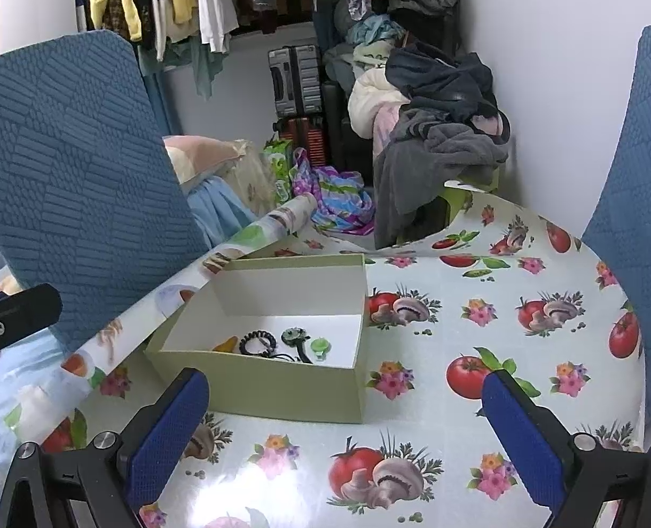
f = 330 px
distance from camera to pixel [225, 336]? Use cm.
46.7
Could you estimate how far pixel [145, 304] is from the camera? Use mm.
348
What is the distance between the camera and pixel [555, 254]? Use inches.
19.2
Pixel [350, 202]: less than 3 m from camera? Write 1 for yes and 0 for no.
1
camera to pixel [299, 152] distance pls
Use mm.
1607
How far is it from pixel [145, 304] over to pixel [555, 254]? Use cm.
64.8
